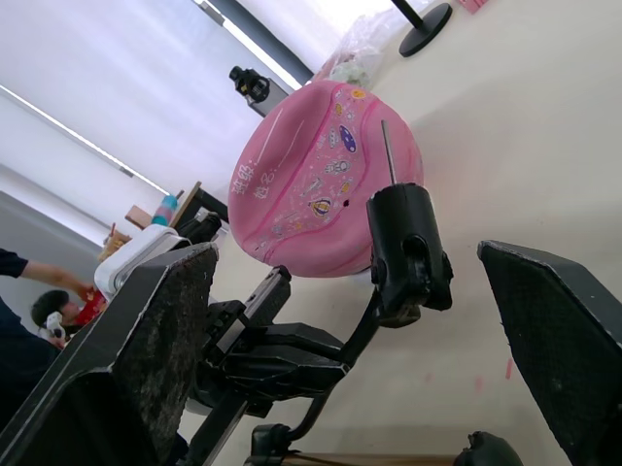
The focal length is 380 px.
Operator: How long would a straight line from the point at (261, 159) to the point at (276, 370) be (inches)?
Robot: 8.2 in
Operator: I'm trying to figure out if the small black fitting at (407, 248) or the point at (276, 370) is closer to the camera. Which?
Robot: the small black fitting at (407, 248)
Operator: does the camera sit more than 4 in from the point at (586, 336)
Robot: no
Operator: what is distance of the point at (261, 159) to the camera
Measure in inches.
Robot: 13.4 in
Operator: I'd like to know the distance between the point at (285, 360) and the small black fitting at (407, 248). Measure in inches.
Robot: 3.8 in
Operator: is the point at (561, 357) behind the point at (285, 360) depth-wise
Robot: no
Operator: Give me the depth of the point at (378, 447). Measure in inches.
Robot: 9.0 in
